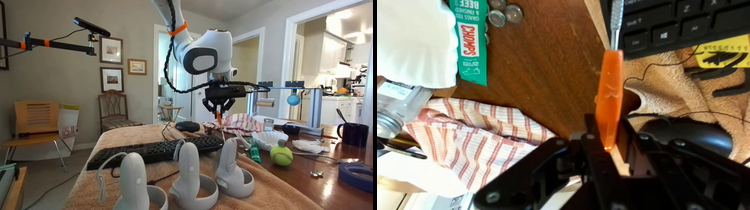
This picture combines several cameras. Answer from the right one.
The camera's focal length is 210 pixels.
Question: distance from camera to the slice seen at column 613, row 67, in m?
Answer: 0.15

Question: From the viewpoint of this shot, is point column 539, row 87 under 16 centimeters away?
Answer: no

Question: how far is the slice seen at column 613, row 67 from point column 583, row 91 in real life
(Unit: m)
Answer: 0.16

